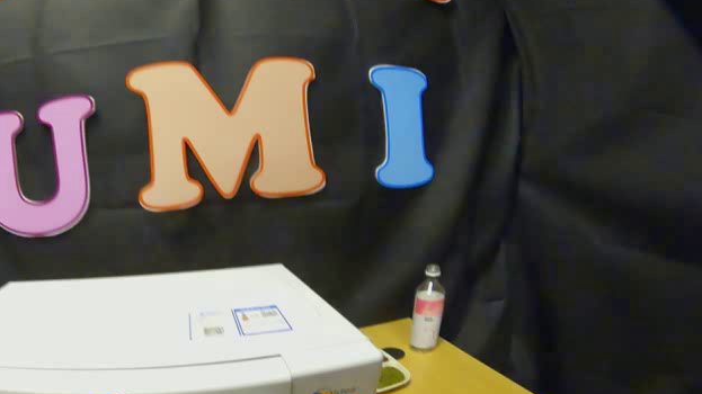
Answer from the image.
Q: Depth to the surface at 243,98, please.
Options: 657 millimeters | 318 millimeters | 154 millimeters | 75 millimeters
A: 657 millimeters
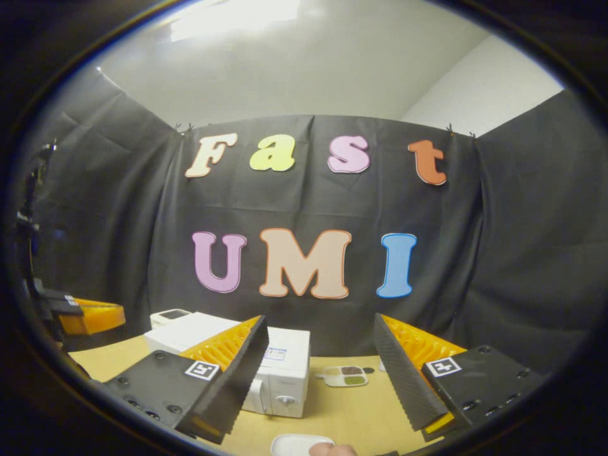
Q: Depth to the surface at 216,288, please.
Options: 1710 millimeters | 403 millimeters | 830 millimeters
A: 830 millimeters
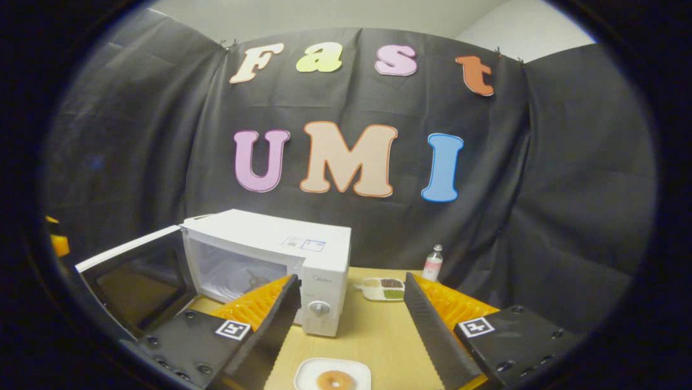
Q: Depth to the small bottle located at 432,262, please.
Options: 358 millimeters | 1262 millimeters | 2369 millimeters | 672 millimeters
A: 672 millimeters
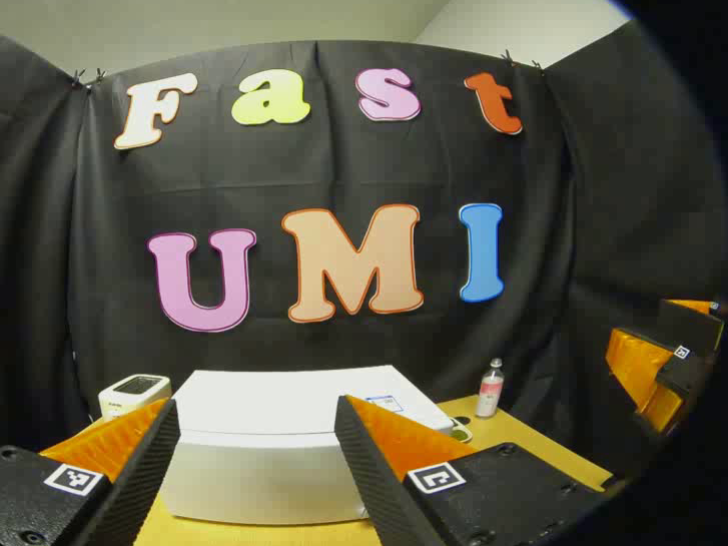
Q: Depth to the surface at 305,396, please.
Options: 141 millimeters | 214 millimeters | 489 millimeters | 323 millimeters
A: 489 millimeters
